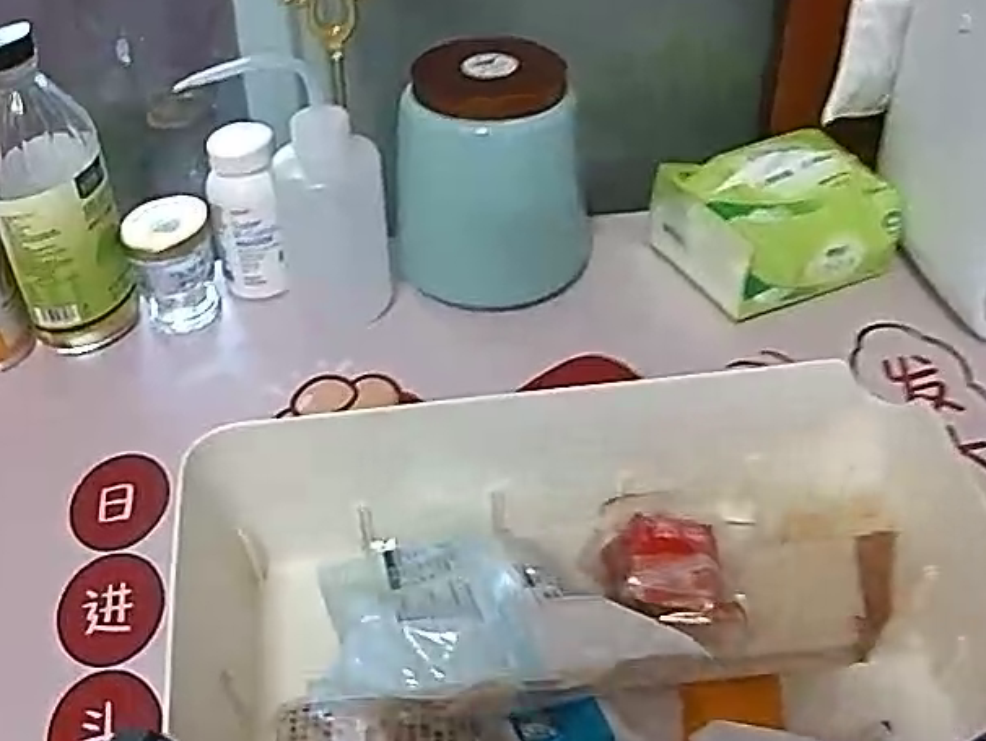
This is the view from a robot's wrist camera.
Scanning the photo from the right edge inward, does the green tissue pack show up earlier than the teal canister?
Yes.
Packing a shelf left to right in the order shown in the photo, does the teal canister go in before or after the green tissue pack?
Before.
